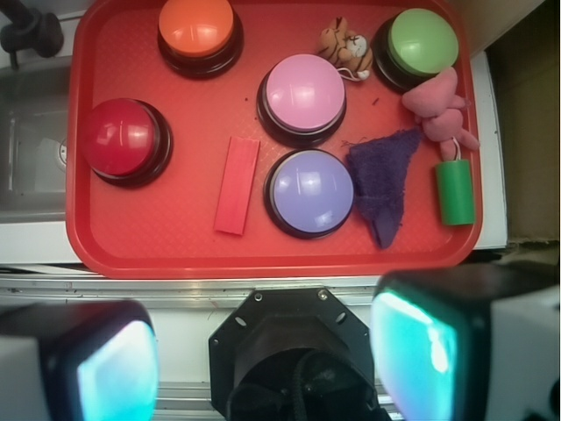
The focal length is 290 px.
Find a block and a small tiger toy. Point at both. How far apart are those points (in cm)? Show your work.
Block: at (239, 184), depth ≈ 27.2 cm
Small tiger toy: at (348, 46), depth ≈ 26.3 cm
Offset in the image plane ≈ 16.5 cm
Depth offset = 27.2 − 26.3 = 0.9 cm
Total distance = √(offset in the image plane² + depth offset²) = √(16.5² + 0.9²) = 16.5 cm
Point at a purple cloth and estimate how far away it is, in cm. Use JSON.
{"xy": [382, 180], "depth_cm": 26.9}
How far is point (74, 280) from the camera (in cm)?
27.6
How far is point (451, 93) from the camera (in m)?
0.256
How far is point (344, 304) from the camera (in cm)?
26.9
